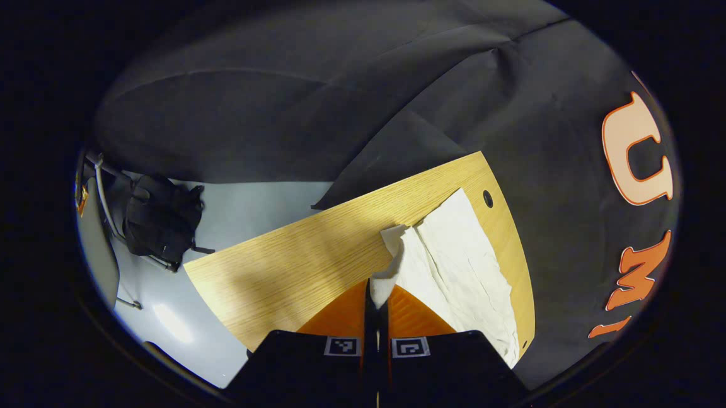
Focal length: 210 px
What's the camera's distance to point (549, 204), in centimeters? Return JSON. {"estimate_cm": 43.0}
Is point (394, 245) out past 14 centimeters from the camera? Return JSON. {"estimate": true}
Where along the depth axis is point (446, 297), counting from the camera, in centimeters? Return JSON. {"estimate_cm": 29.5}
